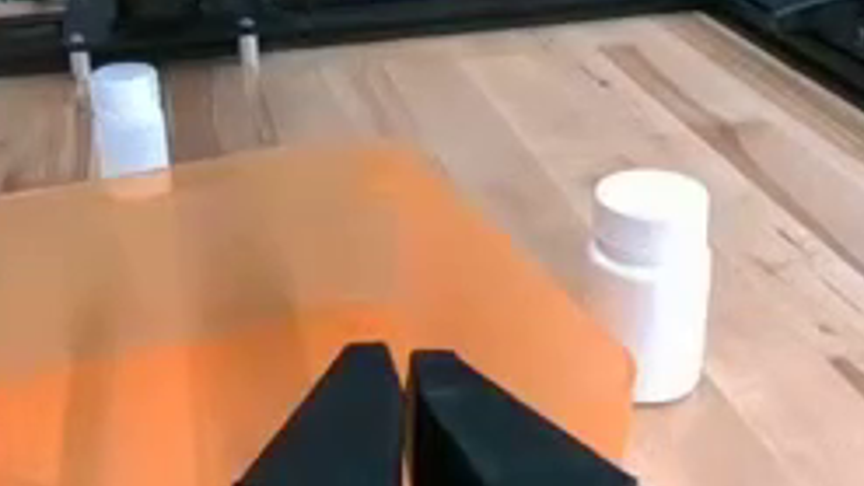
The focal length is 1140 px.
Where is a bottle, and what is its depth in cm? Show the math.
Location: (648, 222)
Edge pixels: (650, 173), (650, 403)
Apparent span = 403 - 173 = 230 px
Real span: about 7.6 cm
Distance from the camera = focal length * real span / apparent span = 1140 * 7.6 / 230 = 37.7 cm
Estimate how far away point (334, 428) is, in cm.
8.7
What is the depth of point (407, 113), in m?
0.630
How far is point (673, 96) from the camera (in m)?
0.636
